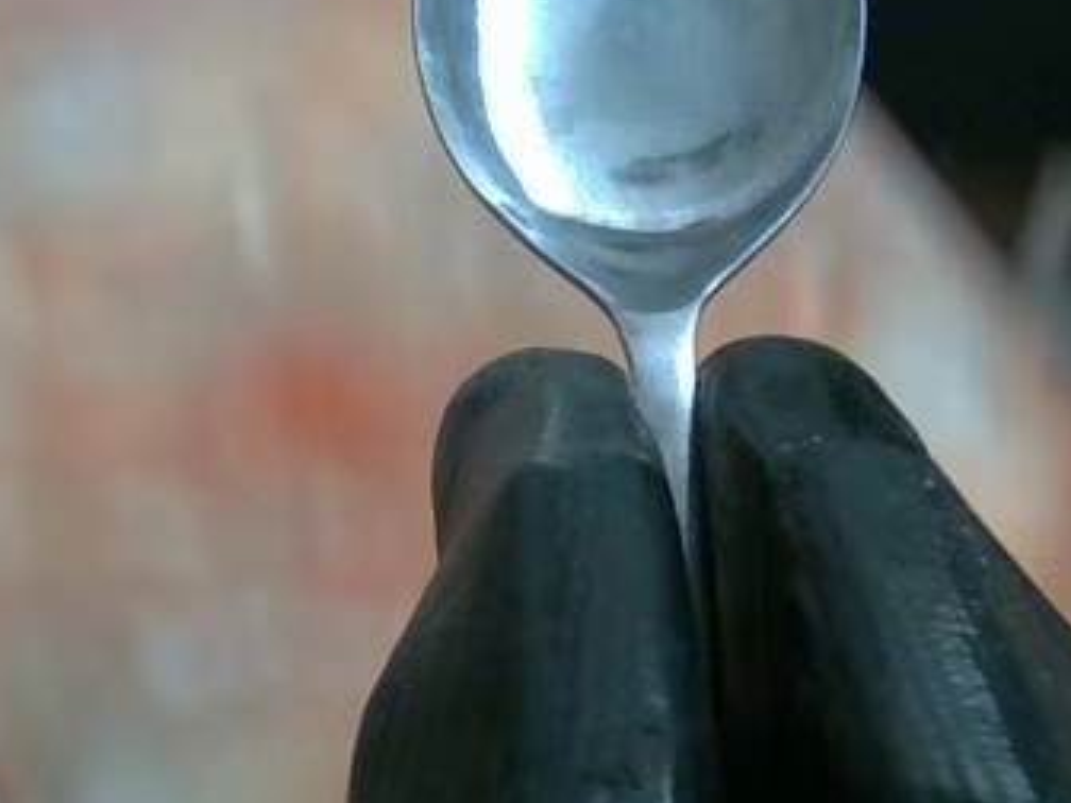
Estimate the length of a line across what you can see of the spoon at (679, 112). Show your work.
Actual size ≈ 4.1 cm
Edges: (415, 1), (823, 173)
Size in the image = √((823 − 415)² + (173 − 1)²) = 443 px
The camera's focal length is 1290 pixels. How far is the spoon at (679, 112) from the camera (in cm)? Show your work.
Distance from the camera = focal length × actual size / size in the image = 1290 × 4.1 / 443 = 11.9 cm
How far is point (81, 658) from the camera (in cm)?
20.6
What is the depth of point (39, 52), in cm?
37.0
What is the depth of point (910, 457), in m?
0.074
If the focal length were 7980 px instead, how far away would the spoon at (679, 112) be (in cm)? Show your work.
Distance from the camera = focal length × actual size / size in the image = 7980 × 4.1 / 443 = 73.9 cm
